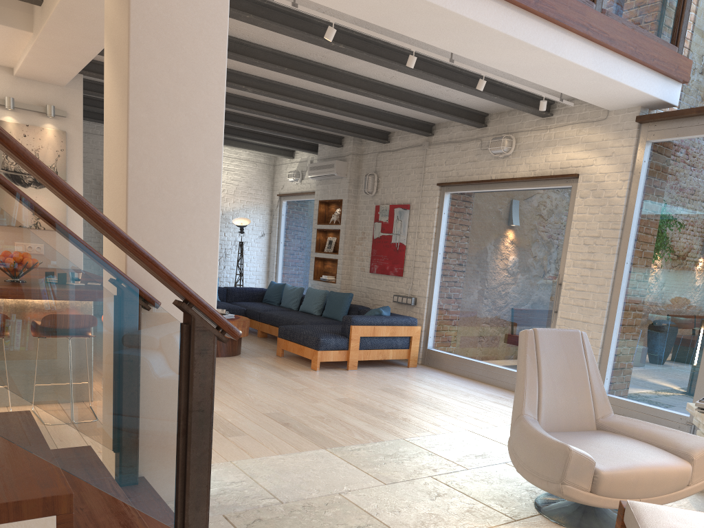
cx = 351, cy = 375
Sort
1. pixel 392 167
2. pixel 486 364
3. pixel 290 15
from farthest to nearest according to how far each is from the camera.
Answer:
pixel 392 167, pixel 486 364, pixel 290 15

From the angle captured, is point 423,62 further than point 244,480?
Yes

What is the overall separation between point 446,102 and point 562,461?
486cm

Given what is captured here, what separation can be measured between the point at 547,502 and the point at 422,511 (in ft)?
2.53

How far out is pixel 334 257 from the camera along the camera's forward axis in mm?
9194

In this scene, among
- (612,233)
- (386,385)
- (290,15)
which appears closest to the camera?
(290,15)

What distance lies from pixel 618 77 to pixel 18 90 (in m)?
5.48

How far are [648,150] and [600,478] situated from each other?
151 inches

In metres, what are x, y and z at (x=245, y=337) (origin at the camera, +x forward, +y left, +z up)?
(8.93, 1.59, 0.56)

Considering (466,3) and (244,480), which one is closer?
(244,480)

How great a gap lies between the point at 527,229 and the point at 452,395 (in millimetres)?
2021

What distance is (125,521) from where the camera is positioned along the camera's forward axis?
6.89 ft

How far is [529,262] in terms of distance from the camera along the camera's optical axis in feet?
21.5

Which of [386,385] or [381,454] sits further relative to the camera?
[386,385]

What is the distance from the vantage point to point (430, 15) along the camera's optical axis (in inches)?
150

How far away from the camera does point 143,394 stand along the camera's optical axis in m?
1.95

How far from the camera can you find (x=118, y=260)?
284 cm

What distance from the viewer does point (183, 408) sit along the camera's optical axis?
202 cm

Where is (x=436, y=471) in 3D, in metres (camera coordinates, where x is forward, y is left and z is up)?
(3.92, -0.55, -0.63)

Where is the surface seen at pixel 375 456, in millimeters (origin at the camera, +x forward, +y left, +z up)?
(4100, -162, -555)

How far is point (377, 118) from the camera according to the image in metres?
7.08

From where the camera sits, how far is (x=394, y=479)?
3706 mm

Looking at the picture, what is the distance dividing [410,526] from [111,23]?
9.19 ft
